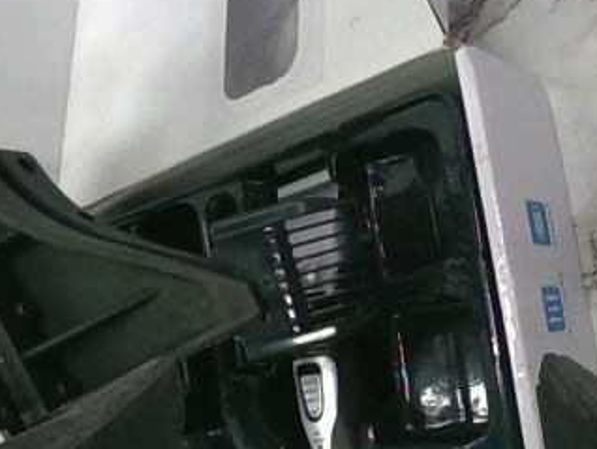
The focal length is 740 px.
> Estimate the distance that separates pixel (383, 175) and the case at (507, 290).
7.3 cm
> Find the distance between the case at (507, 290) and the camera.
22.4 cm
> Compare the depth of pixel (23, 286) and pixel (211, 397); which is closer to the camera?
pixel (23, 286)
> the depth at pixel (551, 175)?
26.3 cm
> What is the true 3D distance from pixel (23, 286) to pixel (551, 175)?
19.0 cm
